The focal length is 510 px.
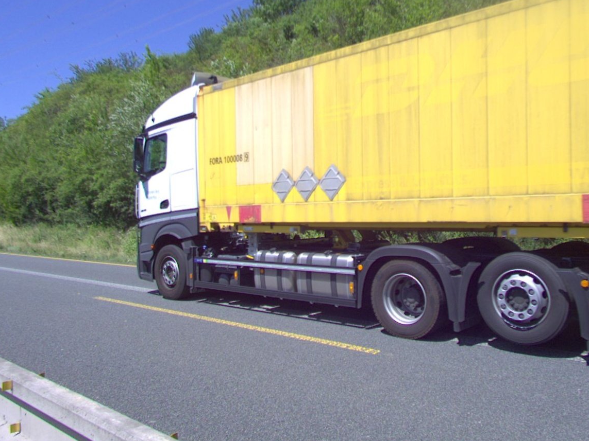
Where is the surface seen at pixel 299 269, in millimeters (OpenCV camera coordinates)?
(74, 660, 7144)

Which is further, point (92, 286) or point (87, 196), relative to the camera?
point (87, 196)

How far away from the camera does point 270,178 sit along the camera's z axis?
7436mm

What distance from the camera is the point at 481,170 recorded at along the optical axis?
5271 mm

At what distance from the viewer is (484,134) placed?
17.1ft

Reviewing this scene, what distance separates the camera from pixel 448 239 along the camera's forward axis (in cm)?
710

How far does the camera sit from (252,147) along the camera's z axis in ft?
25.5

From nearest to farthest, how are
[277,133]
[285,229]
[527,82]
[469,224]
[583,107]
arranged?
1. [583,107]
2. [527,82]
3. [469,224]
4. [277,133]
5. [285,229]

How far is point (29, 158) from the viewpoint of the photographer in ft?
112

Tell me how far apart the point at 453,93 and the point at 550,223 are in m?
1.67

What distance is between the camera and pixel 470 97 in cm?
531

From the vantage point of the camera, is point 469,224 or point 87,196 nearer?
point 469,224

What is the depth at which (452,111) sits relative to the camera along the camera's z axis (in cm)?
546

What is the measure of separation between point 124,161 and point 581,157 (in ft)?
68.6

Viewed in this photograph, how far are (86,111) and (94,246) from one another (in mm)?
15711

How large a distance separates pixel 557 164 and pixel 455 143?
1052mm

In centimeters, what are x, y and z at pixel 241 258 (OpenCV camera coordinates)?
(-79, 55, 778)

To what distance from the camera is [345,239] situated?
25.2 feet

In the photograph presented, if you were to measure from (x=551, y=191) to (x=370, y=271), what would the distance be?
2.30 metres

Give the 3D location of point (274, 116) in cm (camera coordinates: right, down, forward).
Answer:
(-27, -145, 732)

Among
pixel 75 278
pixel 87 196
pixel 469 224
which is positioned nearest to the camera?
pixel 469 224

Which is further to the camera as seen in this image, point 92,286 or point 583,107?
point 92,286

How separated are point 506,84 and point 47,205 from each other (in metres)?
30.6
